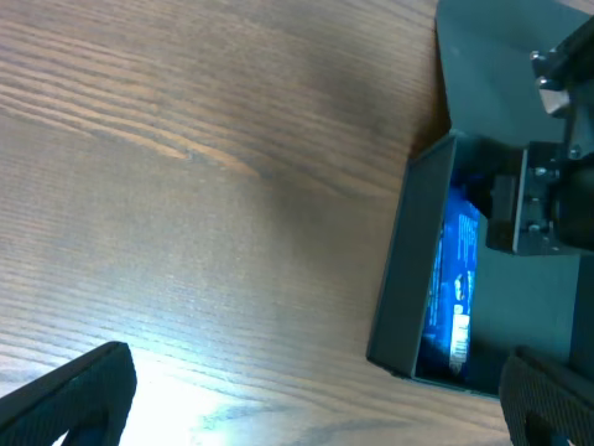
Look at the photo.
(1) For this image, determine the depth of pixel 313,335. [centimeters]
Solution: 33.6
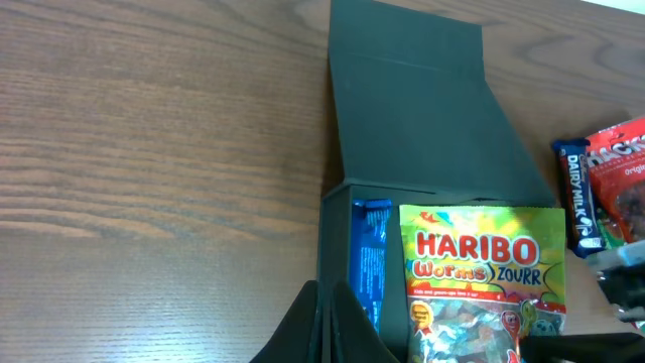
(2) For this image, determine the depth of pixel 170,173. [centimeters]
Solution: 29.5
